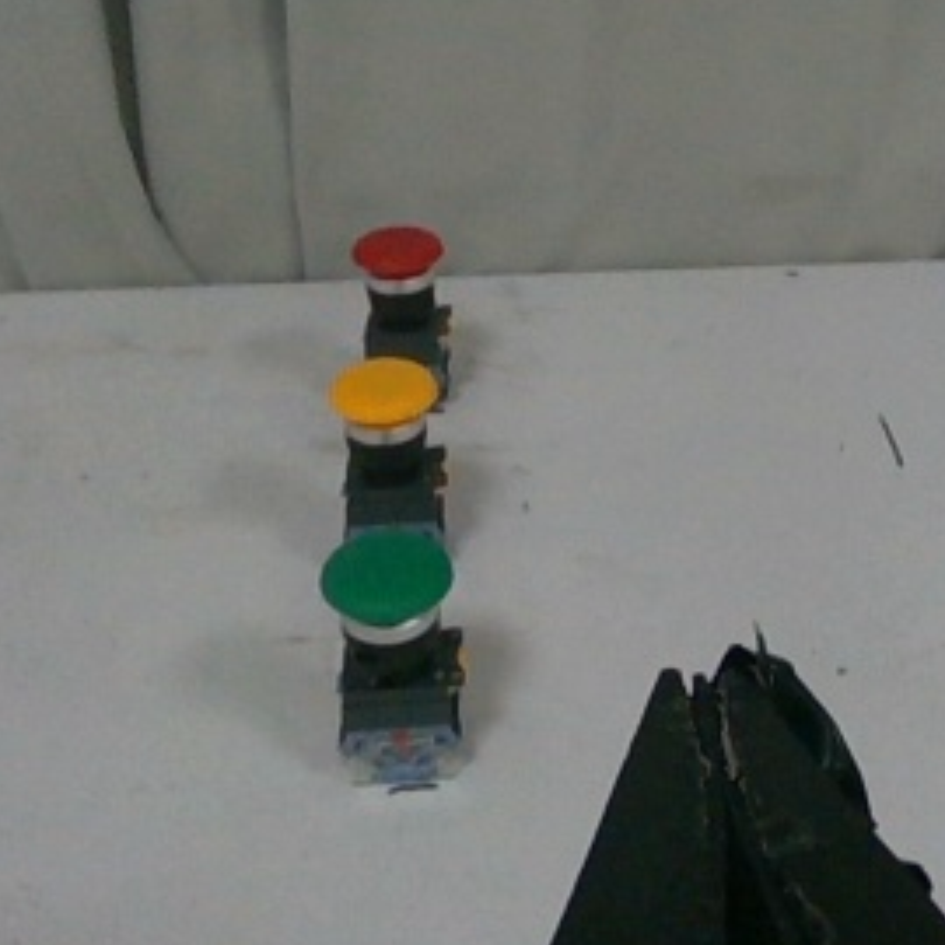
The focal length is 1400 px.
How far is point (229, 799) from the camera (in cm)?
43.5
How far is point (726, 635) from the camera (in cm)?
49.5
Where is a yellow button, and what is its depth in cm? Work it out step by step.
Location: (379, 393)
Endpoints: (330, 393), (439, 393)
Size in the image = 439 − 330 = 109 px
Actual size ≈ 3.8 cm
Distance = focal length × actual size / size in the image = 1400 × 3.8 / 109 = 48.8 cm
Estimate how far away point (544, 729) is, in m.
0.46
